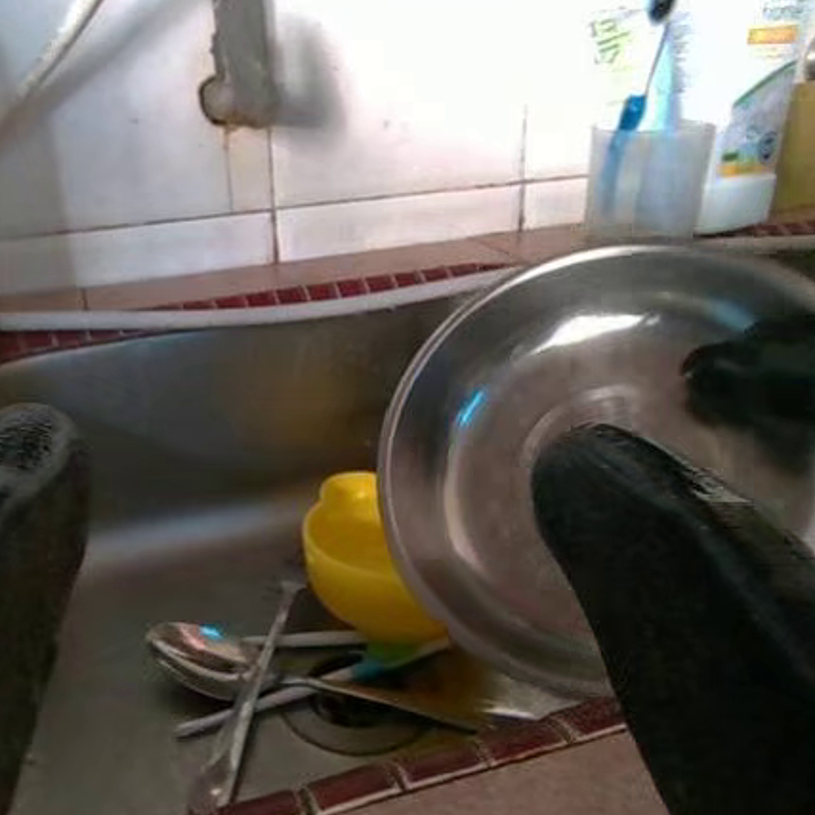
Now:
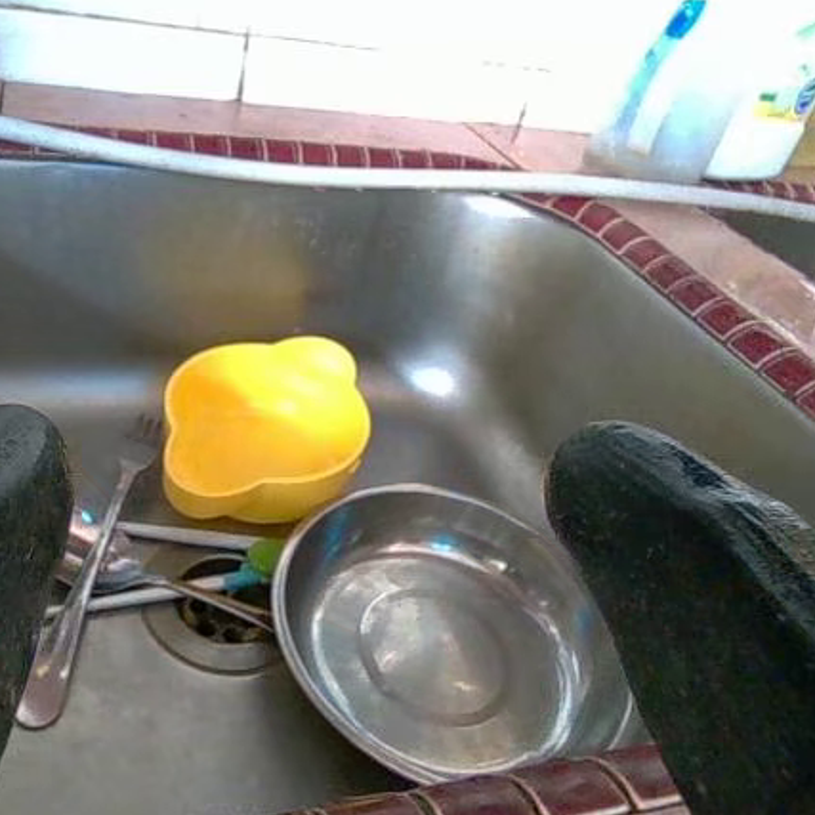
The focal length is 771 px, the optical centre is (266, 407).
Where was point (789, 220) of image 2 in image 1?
[787, 253]
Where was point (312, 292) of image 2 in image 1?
[371, 407]
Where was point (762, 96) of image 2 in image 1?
[724, 157]
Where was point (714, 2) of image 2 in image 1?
[652, 96]
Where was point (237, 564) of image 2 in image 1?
[359, 657]
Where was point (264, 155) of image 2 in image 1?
[307, 298]
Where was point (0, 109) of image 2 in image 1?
[87, 307]
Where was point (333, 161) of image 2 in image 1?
[366, 290]
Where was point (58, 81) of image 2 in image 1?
[127, 278]
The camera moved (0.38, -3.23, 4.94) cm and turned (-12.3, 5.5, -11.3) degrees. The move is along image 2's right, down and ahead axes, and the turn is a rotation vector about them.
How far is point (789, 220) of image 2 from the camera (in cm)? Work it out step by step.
In image 1: (787, 253)
Lens distortion: too large to triangulate
Estimated depth ≈ 47.0 cm
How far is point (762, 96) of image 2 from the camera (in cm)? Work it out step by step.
In image 1: (724, 157)
Lens distortion: too large to triangulate
Estimated depth ≈ 45.0 cm
